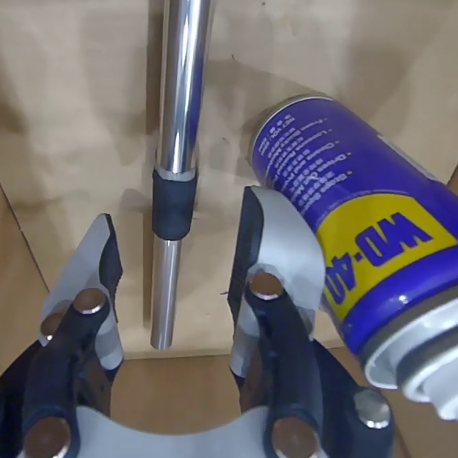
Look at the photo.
**What width must the gripper clear to close on the black sleeve? I need it in centimeters. Just the number.**
1.8

**Which is nearer to the camera, would you say: the metal tube or the black sleeve?**
metal tube

**From this vantage point, how far off is the spray can? I need it in centimeters. Just the number.**
8.3

